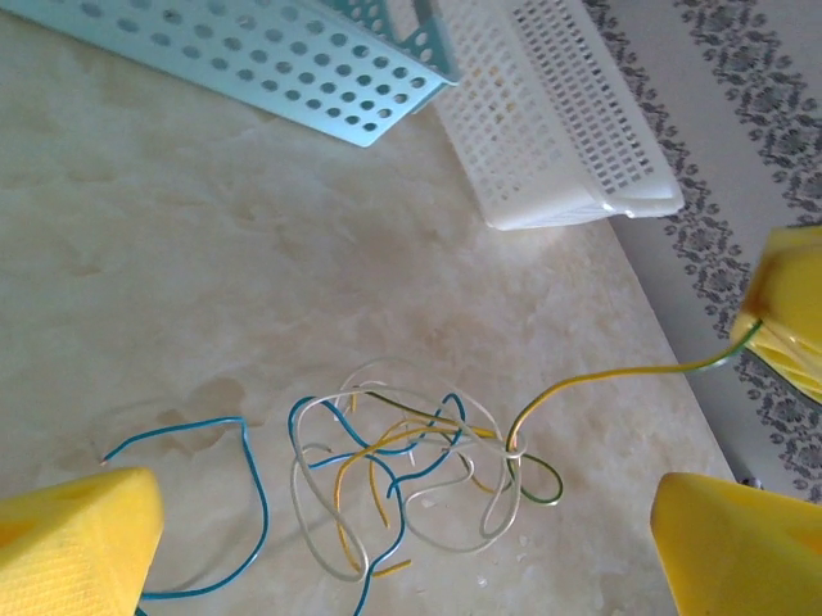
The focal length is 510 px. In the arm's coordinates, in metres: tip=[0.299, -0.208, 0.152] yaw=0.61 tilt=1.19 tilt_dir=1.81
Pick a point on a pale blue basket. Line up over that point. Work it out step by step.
Pale blue basket: at (326, 64)
Going straight down, the gripper lands at: (150, 566)
Gap right in the picture ≈ 0.005 m
Gap up in the picture ≈ 0.246 m
Picture right, in the arm's axes = (cos(yaw), sin(yaw)) = (cos(0.61), sin(0.61)) = (0.820, 0.573)
Picture up, in the arm's axes = (-sin(yaw), cos(yaw)) = (-0.573, 0.820)
Move = gap right × picture right + gap up × picture up = 0.005 × (0.820, 0.573) + 0.246 × (-0.573, 0.820) = (-0.137, 0.205) m
Goal = tip + move = (0.299, -0.208) + (-0.137, 0.205) = (0.162, -0.003) m
Length of the move = √((-0.137)² + 0.205²) = 0.247 m
Lined up to begin with (within 0.02 m)? 0.247 ≥ 0.02, so no
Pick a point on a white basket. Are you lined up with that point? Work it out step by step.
White basket: at (558, 148)
Going straight down, the gripper lands at: (150, 566)
Gap right in the picture ≈ 0.166 m
Gap up in the picture ≈ 0.269 m
Picture right, in the arm's axes = (cos(yaw), sin(yaw)) = (cos(0.61), sin(0.61)) = (0.820, 0.573)
Picture up, in the arm's axes = (-sin(yaw), cos(yaw)) = (-0.573, 0.820)
Move = gap right × picture right + gap up × picture up = 0.166 × (0.820, 0.573) + 0.269 × (-0.573, 0.820) = (-0.018, 0.316) m
Goal = tip + move = (0.299, -0.208) + (-0.018, 0.316) = (0.281, 0.108) m
Length of the move = √((-0.018)² + 0.316²) = 0.317 m
Lined up (within 0.02 m)? 0.317 ≥ 0.02, so no
